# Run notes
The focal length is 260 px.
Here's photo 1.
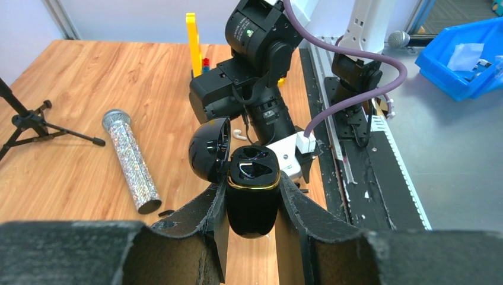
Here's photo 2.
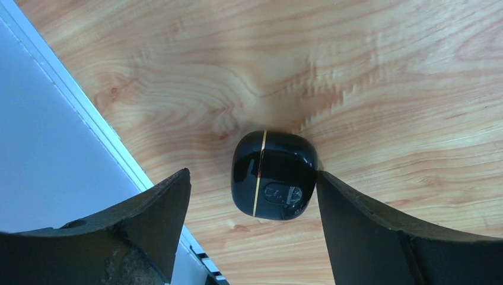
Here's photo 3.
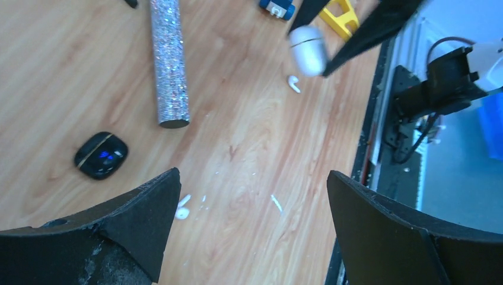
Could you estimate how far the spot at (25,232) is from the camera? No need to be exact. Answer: 6 centimeters
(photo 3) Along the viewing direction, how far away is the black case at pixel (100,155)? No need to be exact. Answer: 28 centimeters
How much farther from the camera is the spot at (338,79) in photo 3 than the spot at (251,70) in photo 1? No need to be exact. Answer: 16 centimeters
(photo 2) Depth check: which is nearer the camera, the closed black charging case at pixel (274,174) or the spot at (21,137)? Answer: The closed black charging case at pixel (274,174)
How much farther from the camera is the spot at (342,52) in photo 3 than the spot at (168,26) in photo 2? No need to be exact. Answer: 10 centimeters
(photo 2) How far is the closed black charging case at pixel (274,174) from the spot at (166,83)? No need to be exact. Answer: 7 centimeters
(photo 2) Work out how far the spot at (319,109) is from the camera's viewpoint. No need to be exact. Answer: 13 centimeters
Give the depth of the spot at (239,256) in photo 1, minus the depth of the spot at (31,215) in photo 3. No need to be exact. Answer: 12 centimeters
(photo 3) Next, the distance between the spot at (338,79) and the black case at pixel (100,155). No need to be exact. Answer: 41 centimeters
